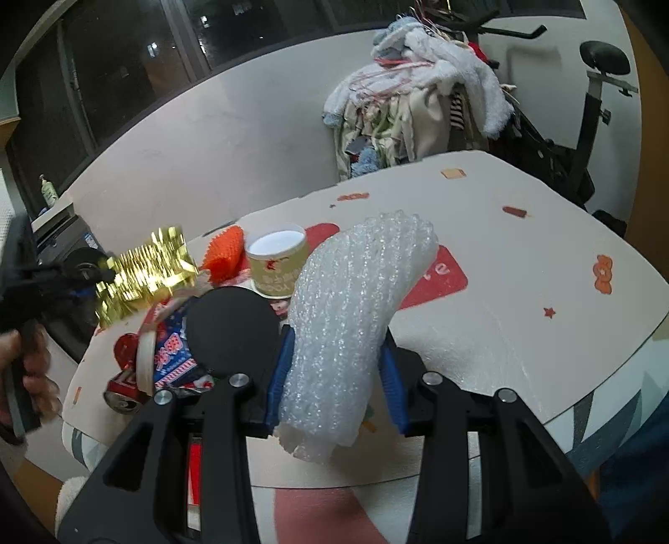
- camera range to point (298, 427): 87 mm
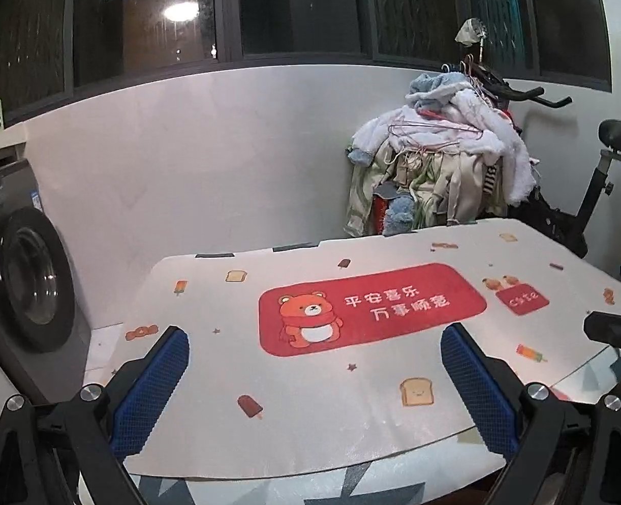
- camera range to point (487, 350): 378 mm
